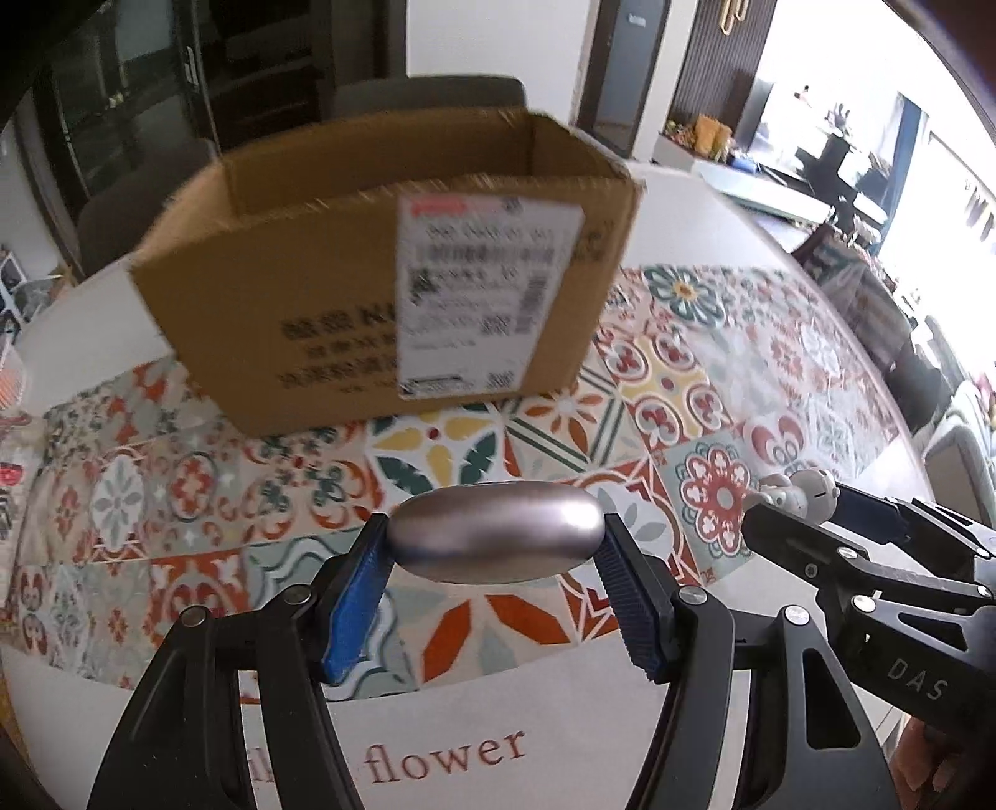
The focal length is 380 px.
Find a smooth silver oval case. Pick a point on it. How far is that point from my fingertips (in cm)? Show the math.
Where the fingertips would meet: pixel (493, 523), depth ≈ 13.1 cm
Smooth silver oval case: pixel (513, 529), depth ≈ 9.6 cm
Ahead = object depth − fingertip depth = 9.6 − 13.1 = -3.5 cm
Right of the fingertips ≈ 0.5 cm
Down from the fingertips ≈ -0.7 cm
Straight-line distance = √(ahead² + right² + down²) = √((-3.5)² + 0.5² + (-0.7)²) = 3.6 cm
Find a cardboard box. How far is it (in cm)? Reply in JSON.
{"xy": [271, 271], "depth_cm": 12.5}
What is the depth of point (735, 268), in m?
0.389
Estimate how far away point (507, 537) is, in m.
0.095
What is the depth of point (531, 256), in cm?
15.7
